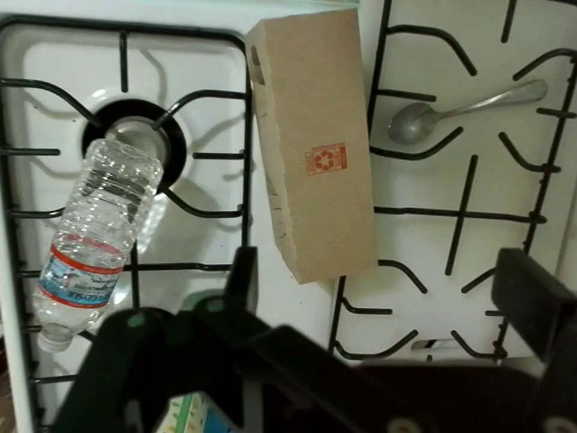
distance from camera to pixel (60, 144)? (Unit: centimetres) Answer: Estimated at 41.7 cm.
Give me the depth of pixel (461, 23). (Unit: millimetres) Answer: Its depth is about 437 mm.
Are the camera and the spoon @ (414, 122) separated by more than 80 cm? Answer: No.
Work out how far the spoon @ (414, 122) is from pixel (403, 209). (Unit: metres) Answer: ~0.098 m
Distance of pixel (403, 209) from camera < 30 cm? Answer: No.
